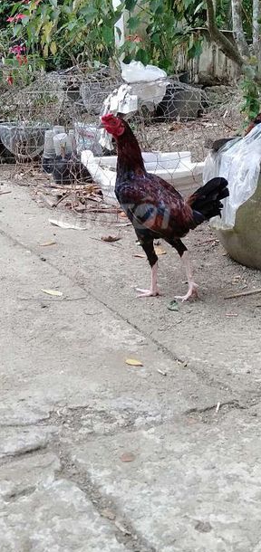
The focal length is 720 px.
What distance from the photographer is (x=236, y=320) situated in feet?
10.4

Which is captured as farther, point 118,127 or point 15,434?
point 118,127

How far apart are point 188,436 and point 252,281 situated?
1.57m

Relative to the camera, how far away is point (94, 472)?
2.02 m

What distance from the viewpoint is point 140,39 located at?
5254 millimetres

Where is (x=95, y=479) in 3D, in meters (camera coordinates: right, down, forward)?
(-0.09, 0.55, 2.00)

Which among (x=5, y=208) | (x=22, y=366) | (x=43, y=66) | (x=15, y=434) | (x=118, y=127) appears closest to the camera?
(x=15, y=434)

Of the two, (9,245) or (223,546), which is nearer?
(223,546)

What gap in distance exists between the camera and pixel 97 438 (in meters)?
2.21

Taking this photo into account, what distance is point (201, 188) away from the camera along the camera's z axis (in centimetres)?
342

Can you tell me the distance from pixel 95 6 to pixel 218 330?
173 centimetres

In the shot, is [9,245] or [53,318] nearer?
[53,318]

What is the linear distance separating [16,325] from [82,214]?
2046 millimetres

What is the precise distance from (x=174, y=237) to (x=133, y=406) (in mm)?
1201

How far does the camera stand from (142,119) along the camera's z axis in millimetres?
5656

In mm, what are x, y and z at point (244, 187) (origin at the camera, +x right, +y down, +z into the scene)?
(547, -426, 3451)

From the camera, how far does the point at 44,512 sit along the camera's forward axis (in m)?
1.85

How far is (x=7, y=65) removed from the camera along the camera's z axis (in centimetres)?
645

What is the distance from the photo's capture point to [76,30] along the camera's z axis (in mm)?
4366

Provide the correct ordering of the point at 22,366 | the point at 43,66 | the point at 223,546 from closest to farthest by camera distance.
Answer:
1. the point at 223,546
2. the point at 22,366
3. the point at 43,66

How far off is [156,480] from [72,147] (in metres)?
4.07

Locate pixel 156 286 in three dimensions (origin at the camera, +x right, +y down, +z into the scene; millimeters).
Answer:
(126, 49, 3547)

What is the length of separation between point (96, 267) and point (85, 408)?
5.20ft
